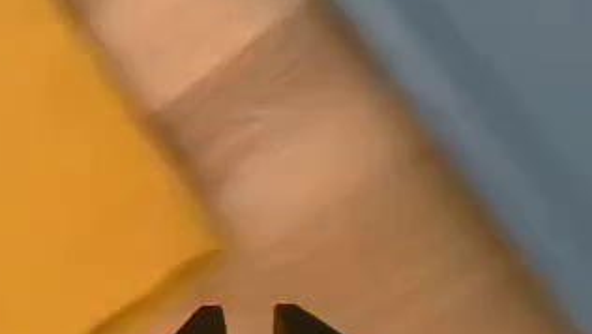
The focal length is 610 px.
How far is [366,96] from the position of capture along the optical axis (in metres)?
0.167

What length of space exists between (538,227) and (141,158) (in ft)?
0.337

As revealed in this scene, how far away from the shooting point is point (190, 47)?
0.174 metres

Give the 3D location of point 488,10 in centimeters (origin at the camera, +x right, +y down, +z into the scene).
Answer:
(4.5, -3.8, 16.2)

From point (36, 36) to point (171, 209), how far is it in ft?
0.217

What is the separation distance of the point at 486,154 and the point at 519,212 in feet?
0.054

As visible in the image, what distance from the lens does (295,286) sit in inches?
6.64

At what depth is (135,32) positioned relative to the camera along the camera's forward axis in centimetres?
17.6

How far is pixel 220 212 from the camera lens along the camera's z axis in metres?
0.171

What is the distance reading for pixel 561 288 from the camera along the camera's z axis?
15.9 centimetres

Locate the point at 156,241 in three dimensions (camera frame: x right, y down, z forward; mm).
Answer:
(-38, 20, 162)

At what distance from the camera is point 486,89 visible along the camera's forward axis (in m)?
0.161

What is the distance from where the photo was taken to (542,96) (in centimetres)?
15.9

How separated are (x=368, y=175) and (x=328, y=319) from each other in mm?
40

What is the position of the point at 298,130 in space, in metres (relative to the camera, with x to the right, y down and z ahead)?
(0.000, -0.010, 0.170)

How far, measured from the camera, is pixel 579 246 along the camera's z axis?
158 millimetres

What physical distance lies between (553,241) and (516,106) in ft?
0.112

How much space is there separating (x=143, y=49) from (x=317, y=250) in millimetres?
76
